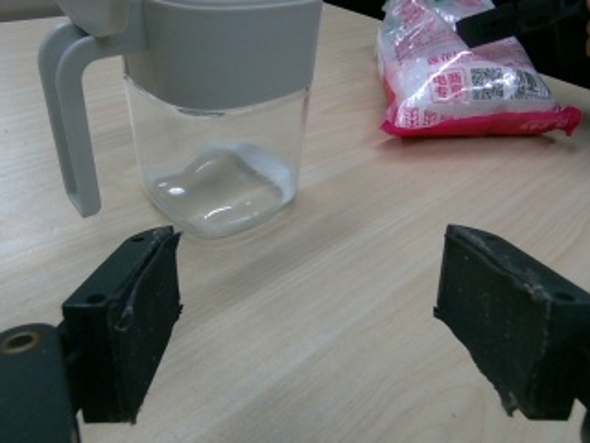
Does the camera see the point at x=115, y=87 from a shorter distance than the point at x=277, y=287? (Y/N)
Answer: N
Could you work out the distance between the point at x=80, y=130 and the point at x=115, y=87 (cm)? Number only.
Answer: 20.6
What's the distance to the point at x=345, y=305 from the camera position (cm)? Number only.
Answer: 17.5
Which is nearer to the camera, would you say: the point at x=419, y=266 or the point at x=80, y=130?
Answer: point at x=80, y=130
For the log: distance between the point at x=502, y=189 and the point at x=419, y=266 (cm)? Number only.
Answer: 10.4
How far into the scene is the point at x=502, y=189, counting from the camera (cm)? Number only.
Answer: 26.0
